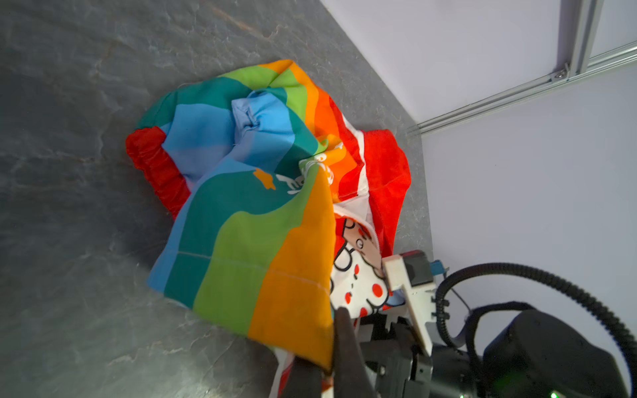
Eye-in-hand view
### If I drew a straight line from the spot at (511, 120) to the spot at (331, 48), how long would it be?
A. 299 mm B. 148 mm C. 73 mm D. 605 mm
D.

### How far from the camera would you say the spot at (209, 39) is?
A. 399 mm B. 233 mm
B.

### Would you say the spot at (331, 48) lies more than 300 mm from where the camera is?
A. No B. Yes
B.

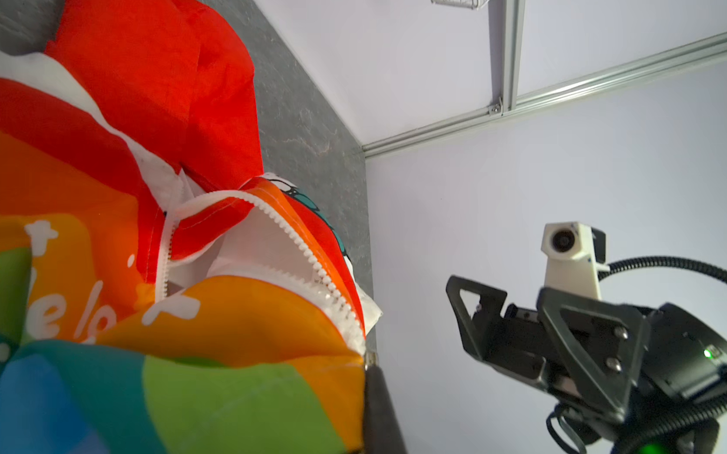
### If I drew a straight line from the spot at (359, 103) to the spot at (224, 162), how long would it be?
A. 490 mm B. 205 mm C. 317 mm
A.

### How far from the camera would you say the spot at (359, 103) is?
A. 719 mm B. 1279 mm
A.

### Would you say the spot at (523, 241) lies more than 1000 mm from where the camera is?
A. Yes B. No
B.

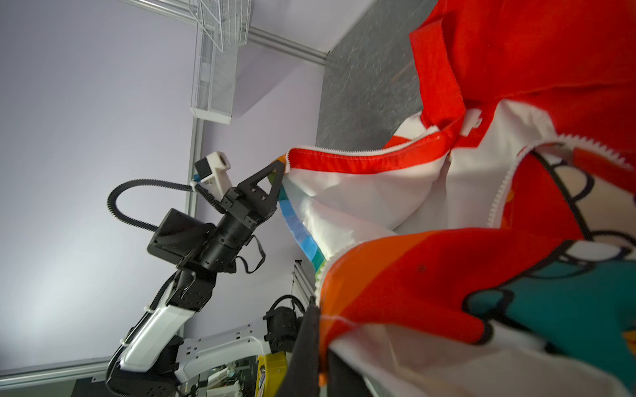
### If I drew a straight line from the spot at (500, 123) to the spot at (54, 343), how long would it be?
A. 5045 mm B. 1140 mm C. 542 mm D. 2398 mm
B.

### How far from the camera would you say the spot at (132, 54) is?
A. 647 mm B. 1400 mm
A.

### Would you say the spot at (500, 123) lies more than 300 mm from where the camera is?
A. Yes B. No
B.

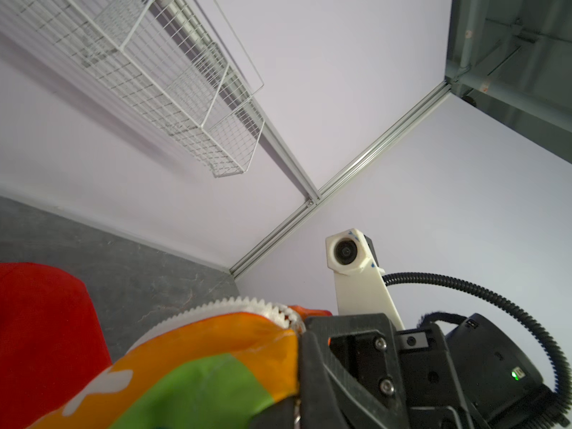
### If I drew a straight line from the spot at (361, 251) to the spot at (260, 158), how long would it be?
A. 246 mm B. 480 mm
B.

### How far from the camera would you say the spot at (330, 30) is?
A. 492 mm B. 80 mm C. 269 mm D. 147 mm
A.

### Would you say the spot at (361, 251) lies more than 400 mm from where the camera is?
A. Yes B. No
B.

